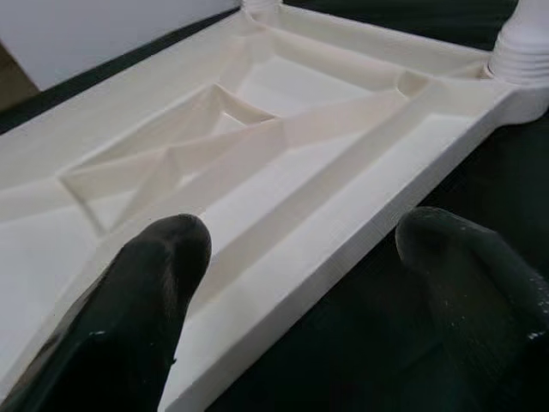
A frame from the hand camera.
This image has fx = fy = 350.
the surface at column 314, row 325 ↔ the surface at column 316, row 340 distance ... 7mm
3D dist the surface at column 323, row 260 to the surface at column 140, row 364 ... 115mm
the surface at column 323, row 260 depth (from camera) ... 166mm
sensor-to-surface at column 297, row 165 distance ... 235mm
